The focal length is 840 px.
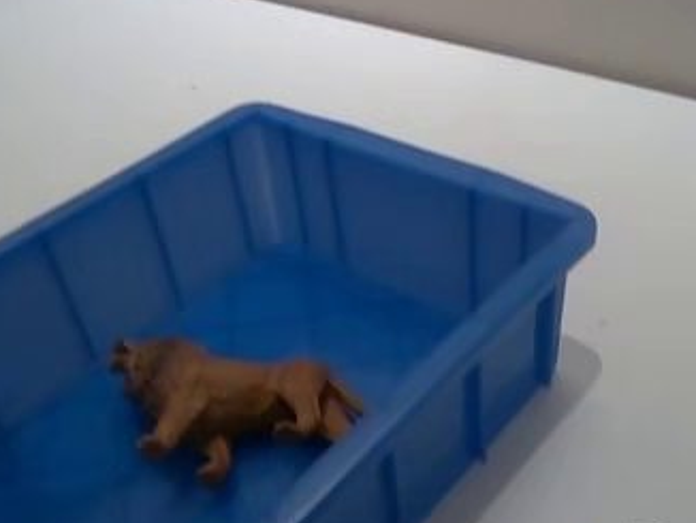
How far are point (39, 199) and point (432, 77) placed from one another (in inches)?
10.03

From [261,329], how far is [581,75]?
0.989 ft

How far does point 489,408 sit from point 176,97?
364 mm

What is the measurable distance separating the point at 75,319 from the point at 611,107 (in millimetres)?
340

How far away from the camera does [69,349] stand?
344 millimetres

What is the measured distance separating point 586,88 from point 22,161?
0.349m

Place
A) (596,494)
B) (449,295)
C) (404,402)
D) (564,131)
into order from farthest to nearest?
(564,131), (449,295), (596,494), (404,402)

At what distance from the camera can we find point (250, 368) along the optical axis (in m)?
0.317

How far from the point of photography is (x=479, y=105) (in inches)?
20.96

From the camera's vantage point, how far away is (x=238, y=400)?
1.010 feet

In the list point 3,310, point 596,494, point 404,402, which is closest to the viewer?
point 404,402

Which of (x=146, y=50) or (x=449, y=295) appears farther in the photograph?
(x=146, y=50)

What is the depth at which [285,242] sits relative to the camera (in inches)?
16.35

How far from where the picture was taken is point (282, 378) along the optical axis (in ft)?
1.031

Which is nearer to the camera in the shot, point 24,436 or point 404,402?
point 404,402

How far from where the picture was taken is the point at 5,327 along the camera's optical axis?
12.65 inches

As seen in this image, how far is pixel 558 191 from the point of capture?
44.9 centimetres

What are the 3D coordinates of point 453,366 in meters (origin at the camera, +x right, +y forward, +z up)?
(0.032, 0.249, -0.031)

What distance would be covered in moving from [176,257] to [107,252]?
35 mm

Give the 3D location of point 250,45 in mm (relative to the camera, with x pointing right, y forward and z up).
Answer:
(-68, 632, 154)

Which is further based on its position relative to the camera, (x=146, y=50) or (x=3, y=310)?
(x=146, y=50)

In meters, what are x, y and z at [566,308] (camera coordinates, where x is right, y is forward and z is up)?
(0.098, 0.369, -0.021)

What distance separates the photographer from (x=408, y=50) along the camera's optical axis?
1.981 ft
